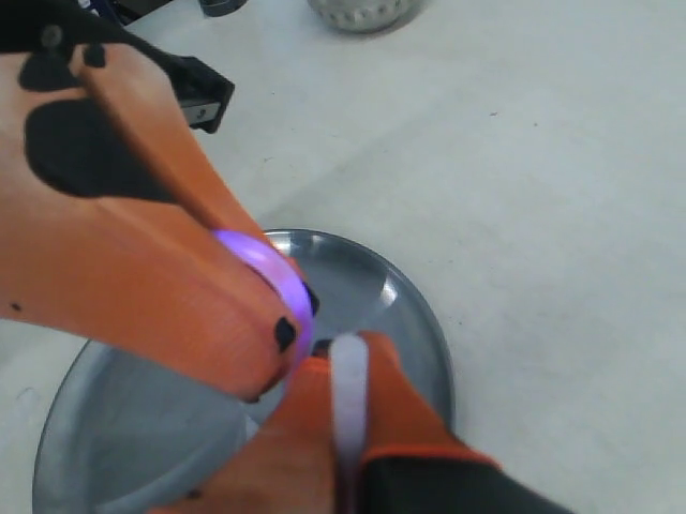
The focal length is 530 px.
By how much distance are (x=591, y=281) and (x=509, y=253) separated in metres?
0.05

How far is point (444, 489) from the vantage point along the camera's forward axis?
6.5 cm

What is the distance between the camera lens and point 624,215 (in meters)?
0.33

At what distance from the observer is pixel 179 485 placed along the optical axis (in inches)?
11.58

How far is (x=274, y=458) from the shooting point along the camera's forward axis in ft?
0.23

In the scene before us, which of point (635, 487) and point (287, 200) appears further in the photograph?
point (287, 200)

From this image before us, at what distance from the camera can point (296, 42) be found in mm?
573

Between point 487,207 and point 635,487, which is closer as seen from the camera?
point 635,487

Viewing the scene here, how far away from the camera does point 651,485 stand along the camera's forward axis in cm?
23.9

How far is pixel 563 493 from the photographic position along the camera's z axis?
0.25 meters

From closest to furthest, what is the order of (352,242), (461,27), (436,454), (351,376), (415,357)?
(436,454) → (351,376) → (415,357) → (352,242) → (461,27)

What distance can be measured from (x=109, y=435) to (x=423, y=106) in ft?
1.10

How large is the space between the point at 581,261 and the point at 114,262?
0.953 feet

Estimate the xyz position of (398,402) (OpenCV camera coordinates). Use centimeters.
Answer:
(0.9, 2.8, 8.9)

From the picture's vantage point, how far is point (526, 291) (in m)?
0.32

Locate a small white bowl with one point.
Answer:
(363, 12)

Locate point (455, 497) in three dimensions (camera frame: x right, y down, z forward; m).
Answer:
(0.013, 0.031, 0.063)

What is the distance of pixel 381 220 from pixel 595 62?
219 millimetres
